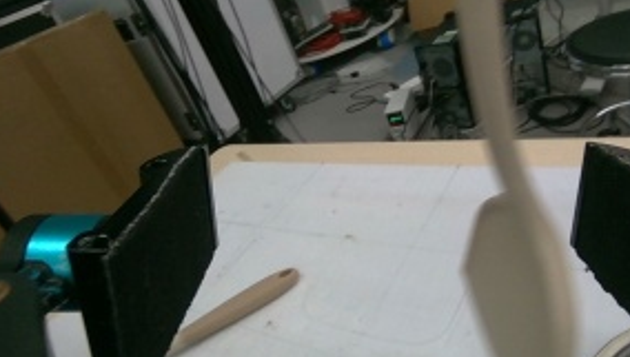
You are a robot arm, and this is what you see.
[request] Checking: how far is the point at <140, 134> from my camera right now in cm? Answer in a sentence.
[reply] The point at <140, 134> appears at a camera distance of 217.6 cm.
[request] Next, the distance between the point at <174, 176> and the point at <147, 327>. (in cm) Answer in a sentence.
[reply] The estimated distance from the point at <147, 327> to the point at <174, 176> is 2.5 cm.
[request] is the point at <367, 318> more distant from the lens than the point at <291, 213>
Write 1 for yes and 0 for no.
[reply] 0
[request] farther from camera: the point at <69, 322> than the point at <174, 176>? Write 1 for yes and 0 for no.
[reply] 1
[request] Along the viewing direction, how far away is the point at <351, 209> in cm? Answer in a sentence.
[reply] From the lens, the point at <351, 209> is about 53.9 cm away.
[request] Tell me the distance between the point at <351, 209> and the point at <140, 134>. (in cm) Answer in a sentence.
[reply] Measured in 3D, the distance from the point at <351, 209> to the point at <140, 134> is 184.0 cm.
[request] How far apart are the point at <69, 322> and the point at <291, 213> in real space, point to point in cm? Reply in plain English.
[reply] Straight-line distance, the point at <69, 322> to the point at <291, 213>: 28.3 cm.
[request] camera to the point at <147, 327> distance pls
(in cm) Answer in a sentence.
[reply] The range from the camera to the point at <147, 327> is 7.5 cm.
